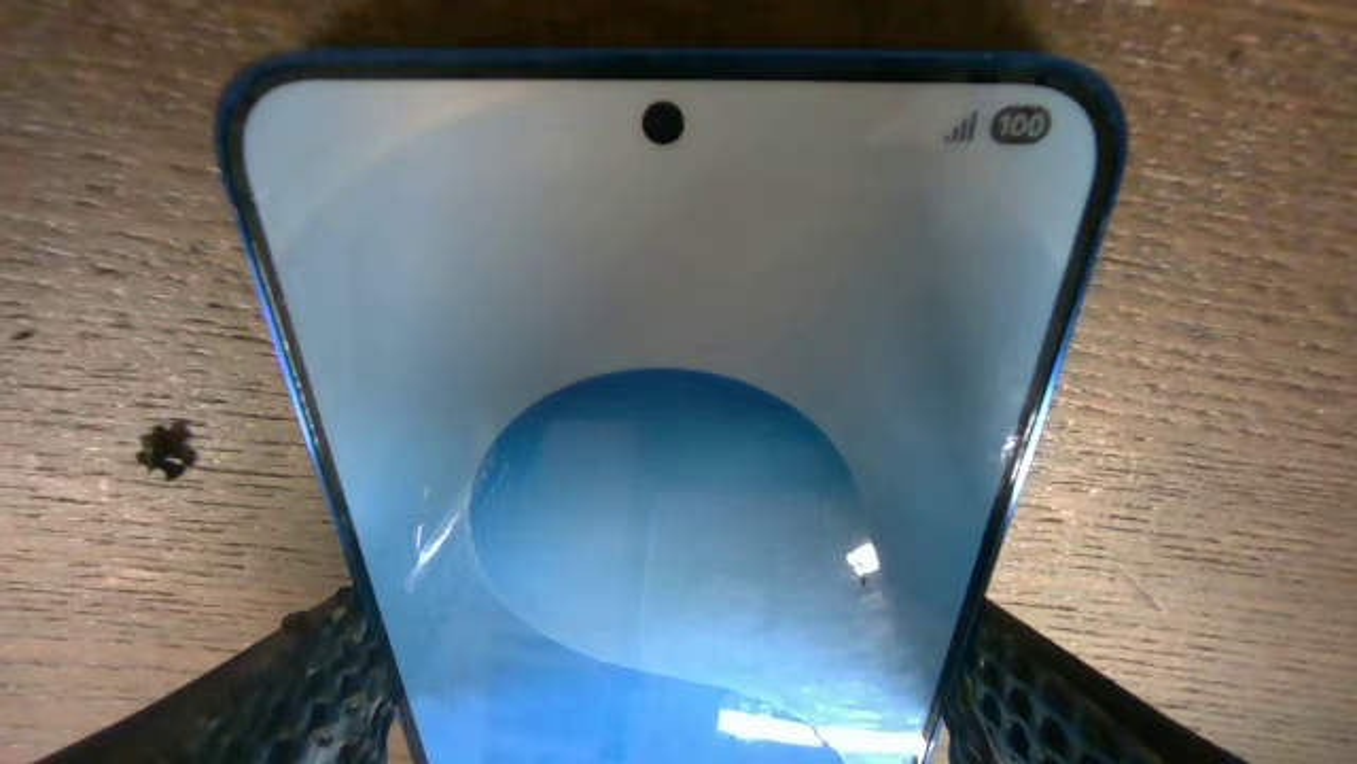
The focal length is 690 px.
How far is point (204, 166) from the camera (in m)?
0.068
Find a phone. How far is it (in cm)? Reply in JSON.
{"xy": [671, 285], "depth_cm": 6.4}
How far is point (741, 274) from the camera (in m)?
0.063
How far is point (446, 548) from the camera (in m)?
0.078
